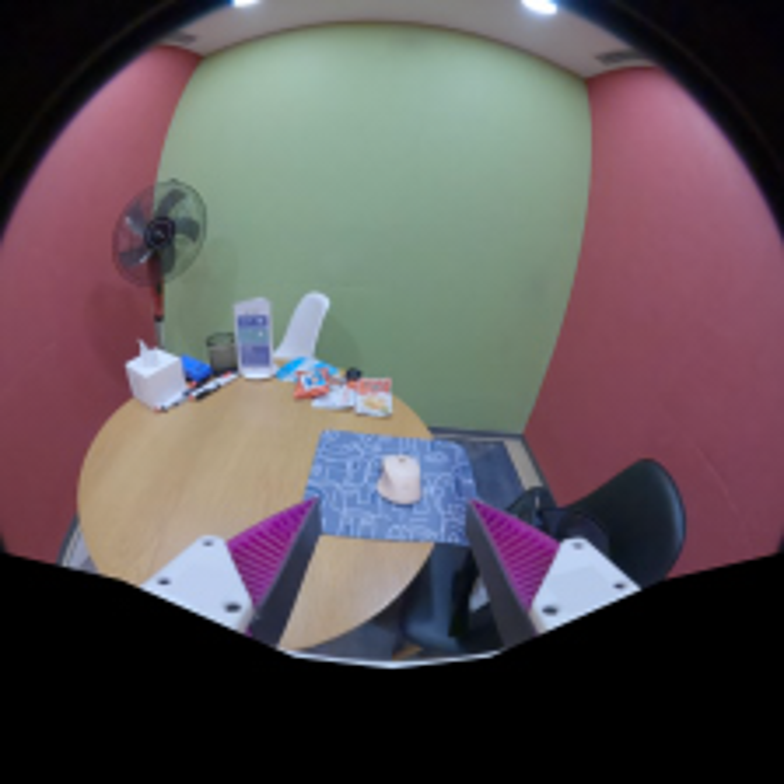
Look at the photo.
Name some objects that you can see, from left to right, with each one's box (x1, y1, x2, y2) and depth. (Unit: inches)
- white tissue box: [126, 350, 186, 410], 21.6 in
- blue box: [182, 354, 214, 382], 26.8 in
- white sign stand: [234, 298, 276, 378], 27.4 in
- white chair: [273, 290, 329, 360], 47.6 in
- snack packet: [294, 368, 329, 399], 28.6 in
- blue patterned placemat: [304, 430, 476, 546], 20.9 in
- snack packet: [312, 385, 357, 410], 28.6 in
- snack packet: [354, 378, 392, 416], 29.5 in
- beige computer mouse: [378, 455, 420, 504], 18.9 in
- black chair: [399, 542, 504, 654], 21.3 in

